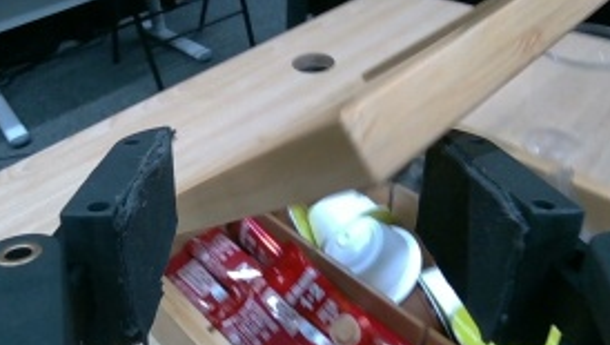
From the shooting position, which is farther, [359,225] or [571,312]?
[359,225]

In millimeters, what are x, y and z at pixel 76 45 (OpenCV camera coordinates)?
(-1046, -582, 2134)

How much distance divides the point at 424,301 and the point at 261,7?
2359mm

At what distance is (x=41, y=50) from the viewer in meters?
2.038

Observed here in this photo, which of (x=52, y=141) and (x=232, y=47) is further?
(x=232, y=47)

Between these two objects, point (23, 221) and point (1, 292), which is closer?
point (1, 292)

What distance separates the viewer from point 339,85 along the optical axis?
1.733ft

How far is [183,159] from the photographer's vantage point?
43.8cm

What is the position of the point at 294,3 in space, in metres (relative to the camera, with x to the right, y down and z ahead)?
(-0.029, -0.435, 1.246)

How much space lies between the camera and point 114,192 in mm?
78

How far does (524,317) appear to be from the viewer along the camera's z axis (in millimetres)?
82

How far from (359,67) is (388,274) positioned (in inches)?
13.60

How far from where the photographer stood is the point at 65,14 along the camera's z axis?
2062 mm

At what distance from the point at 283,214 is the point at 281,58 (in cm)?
32.6

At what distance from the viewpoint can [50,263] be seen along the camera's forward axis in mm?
67

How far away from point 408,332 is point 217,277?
0.346 feet

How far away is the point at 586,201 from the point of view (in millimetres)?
289

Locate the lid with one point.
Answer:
(417, 99)

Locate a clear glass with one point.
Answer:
(593, 43)
